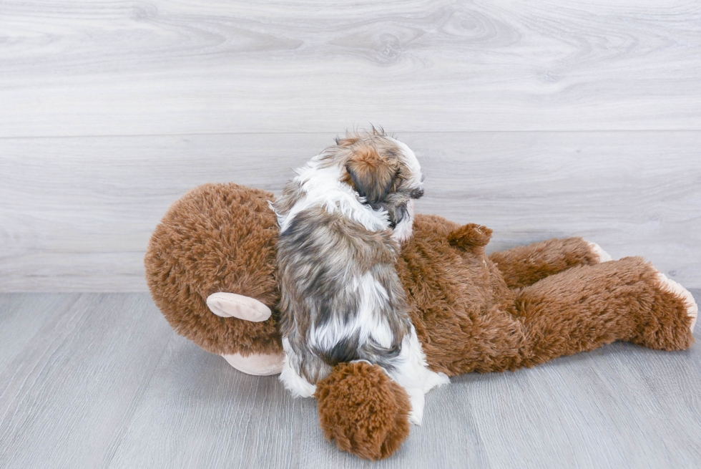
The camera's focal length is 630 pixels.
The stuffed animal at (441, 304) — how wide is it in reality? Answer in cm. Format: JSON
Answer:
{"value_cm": 22.0}
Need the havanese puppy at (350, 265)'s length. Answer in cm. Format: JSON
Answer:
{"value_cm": 25.6}
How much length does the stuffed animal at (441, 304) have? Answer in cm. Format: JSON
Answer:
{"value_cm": 51.7}
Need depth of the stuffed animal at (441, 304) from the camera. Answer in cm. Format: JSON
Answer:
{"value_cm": 59.9}
